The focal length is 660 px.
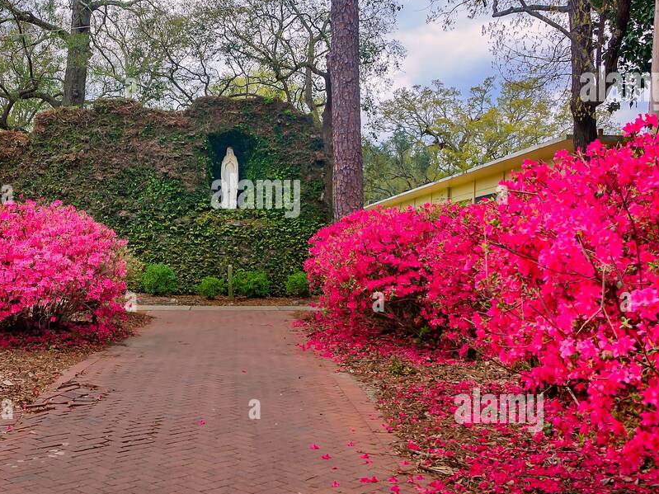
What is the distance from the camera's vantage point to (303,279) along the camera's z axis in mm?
18537

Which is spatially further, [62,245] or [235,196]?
[235,196]

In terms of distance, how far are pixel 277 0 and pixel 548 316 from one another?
20.8 metres

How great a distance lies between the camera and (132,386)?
710 centimetres

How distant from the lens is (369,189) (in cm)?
4129

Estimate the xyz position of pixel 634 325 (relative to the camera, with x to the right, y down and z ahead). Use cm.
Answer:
(136, 35, 315)

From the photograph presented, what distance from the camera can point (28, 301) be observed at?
28.4 feet

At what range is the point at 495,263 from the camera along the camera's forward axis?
4.40 m

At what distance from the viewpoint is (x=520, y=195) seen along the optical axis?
4444mm

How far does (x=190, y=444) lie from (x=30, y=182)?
1660cm

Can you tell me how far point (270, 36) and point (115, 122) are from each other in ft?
22.6

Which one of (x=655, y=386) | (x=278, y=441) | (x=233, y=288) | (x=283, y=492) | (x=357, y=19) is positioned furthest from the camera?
(x=233, y=288)

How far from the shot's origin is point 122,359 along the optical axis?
8.64 m

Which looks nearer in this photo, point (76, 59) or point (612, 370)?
point (612, 370)

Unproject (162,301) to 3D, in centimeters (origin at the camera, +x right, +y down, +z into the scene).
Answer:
(-455, 149, 1750)

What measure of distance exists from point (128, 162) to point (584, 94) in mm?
13023

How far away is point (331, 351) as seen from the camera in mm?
9831

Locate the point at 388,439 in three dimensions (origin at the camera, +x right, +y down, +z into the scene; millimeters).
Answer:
(480, 1599, 5583)

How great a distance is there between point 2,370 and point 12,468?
131 inches

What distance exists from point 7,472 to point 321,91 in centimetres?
2226

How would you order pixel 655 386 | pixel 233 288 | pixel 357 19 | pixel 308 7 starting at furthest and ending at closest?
pixel 308 7
pixel 233 288
pixel 357 19
pixel 655 386

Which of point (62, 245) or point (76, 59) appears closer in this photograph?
point (62, 245)

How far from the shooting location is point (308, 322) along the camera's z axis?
43.9ft
